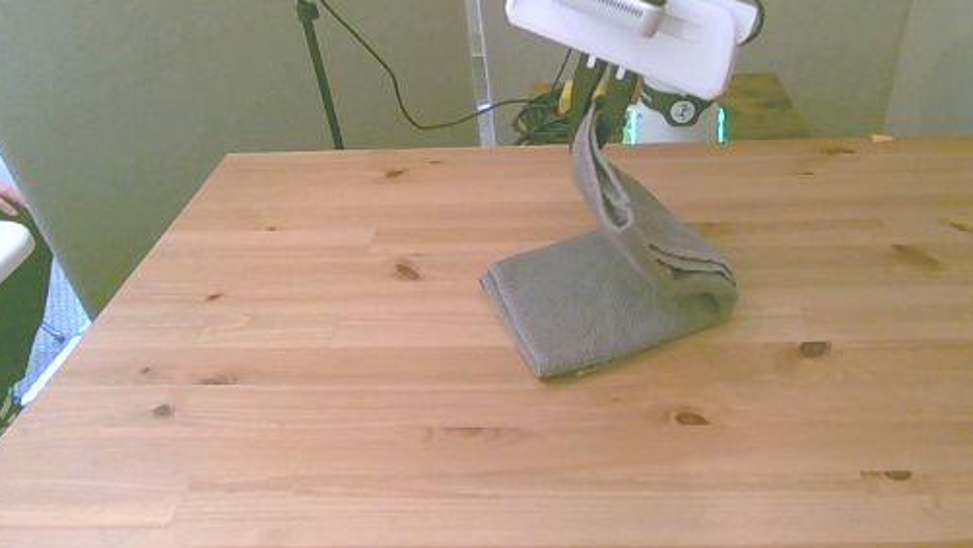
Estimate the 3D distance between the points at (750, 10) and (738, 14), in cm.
0.9
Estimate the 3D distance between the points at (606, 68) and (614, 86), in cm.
1.6
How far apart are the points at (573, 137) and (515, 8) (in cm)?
12.2
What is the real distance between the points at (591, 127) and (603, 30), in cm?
8.6
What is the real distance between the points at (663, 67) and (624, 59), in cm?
3.4
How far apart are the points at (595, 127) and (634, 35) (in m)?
0.089
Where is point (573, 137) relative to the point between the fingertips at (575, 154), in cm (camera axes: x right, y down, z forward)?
-0.2, -1.5, -1.7
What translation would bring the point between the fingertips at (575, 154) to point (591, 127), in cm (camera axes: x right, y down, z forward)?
1.3, -2.2, -2.6
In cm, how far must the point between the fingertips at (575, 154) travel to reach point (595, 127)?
3.9
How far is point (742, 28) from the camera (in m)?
0.603
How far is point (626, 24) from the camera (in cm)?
62.1
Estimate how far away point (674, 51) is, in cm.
61.3
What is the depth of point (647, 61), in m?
0.624
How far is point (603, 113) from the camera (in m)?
0.660
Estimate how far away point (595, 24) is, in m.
0.631
